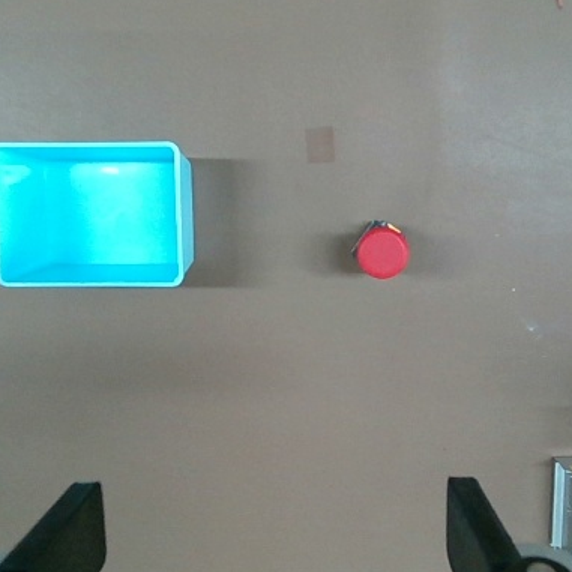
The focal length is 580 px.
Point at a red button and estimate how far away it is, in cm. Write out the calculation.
Location: (382, 252)
Endpoints: (359, 240), (406, 264)
Size in the image = sqrt((406 - 359)^2 + (264 - 240)^2) = 53 px
Physical size ≈ 3.9 cm
Depth = focal length * physical size / size in the image = 580 * 3.9 / 53 = 42.7 cm
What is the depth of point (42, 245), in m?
0.498
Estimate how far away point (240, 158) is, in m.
0.499
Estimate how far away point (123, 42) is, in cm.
48.6
